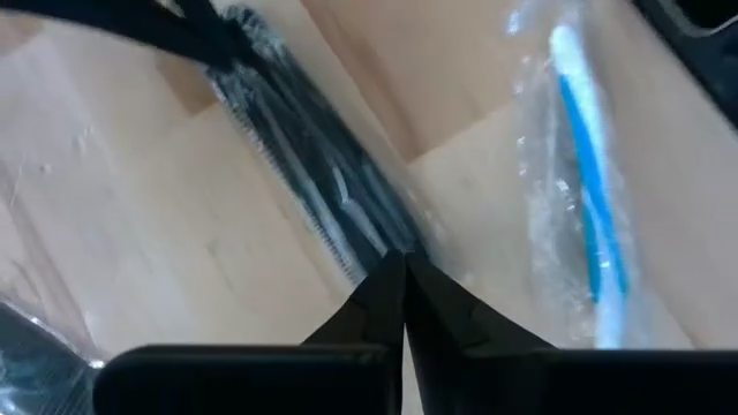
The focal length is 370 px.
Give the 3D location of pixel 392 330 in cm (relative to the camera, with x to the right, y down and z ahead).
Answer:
(0.4, 2.0, 6.3)

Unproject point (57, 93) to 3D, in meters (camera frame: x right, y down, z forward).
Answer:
(-0.112, -0.042, 0.131)

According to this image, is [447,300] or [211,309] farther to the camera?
[211,309]

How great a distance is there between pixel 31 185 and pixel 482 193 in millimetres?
154

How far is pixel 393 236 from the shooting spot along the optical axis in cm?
11.6

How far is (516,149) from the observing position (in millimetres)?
115

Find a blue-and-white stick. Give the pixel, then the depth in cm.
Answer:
[588,197], 11.0 cm

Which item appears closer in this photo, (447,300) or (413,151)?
(447,300)

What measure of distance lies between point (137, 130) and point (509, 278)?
13.2cm

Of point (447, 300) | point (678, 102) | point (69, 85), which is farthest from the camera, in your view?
point (69, 85)

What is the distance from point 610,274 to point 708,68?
69 mm

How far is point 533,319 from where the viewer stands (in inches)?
4.33

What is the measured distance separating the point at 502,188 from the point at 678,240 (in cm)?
5.2

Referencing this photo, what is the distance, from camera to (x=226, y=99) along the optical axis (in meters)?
0.125

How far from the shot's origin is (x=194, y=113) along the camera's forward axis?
0.126 metres

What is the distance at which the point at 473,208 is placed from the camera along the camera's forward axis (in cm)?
11.5

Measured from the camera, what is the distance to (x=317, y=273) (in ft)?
0.386

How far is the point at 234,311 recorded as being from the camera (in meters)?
0.119

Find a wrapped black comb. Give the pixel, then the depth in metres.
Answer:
(307, 150), 0.121 metres
